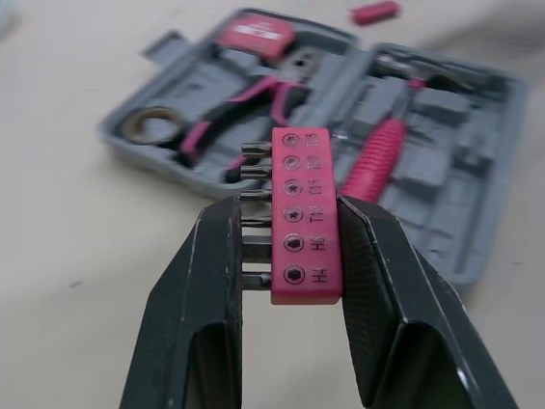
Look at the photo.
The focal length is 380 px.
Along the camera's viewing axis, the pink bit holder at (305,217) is 3.6 inches out.
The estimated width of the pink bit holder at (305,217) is 0.6 inches.
